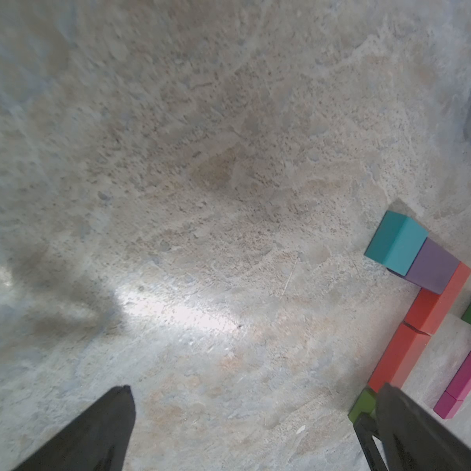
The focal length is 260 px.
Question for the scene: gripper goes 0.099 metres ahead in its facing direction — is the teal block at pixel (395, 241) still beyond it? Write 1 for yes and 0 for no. 0
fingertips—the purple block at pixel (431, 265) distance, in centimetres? 15.2 centimetres
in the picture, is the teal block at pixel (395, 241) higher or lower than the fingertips higher
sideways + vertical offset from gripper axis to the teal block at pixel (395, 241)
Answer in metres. 0.081 metres right; 0.021 metres up
